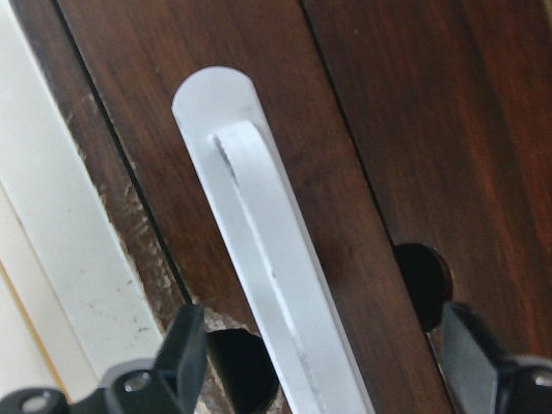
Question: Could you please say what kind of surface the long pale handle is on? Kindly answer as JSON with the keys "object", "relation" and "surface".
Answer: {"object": "long pale handle", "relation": "on", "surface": "dark brown wood"}

Question: What distance separates the long white bar handle located at 280,287 from the camera? [millimeters]
Answer: 149

Question: How far are the long white bar handle located at 280,287 and the spot at 374,0 from each other? [millimeters]
Answer: 114

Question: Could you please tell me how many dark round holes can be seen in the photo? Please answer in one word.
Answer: Two

Question: Which object has the greater depth, the spot at 546,251 or the spot at 211,73?
Answer: spot at 546,251

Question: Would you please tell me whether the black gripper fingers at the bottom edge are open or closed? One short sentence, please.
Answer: The gripper fingers are open.

